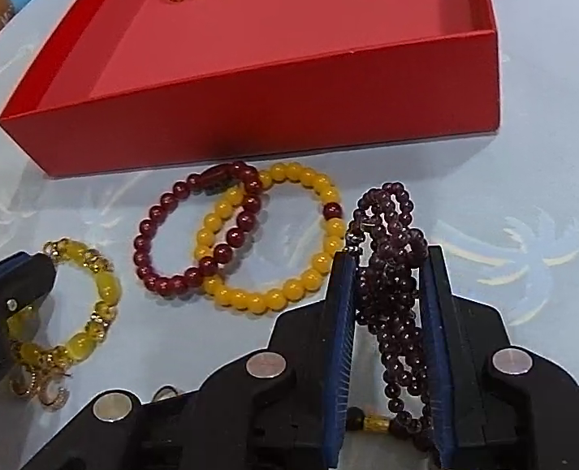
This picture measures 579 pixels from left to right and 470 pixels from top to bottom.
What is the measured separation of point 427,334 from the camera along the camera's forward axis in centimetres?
9.4

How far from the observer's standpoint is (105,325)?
0.20 meters

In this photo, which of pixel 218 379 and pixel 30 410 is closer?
pixel 218 379

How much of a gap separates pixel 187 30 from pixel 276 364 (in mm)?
267

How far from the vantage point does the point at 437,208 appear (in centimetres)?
17.7

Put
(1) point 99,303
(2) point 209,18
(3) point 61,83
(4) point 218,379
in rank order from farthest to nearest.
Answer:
(2) point 209,18
(3) point 61,83
(1) point 99,303
(4) point 218,379

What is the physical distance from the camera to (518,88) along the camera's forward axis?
18.8cm

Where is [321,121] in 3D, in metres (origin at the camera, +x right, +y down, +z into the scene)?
(0.012, -0.044, 0.190)

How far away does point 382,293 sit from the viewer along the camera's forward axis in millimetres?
126

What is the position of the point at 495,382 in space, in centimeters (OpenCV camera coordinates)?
(3.2, 2.5, 7.5)

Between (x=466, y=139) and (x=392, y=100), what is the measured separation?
3.6 cm

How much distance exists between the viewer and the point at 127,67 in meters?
0.29

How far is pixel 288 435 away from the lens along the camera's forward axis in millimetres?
75

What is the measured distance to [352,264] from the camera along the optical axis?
115mm

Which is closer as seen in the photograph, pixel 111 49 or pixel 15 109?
pixel 15 109

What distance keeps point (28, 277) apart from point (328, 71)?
15.8 centimetres

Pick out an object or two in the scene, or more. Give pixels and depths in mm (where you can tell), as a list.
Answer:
- dark purple bead strand (386, 239)
- red tray (256, 118): 194 mm
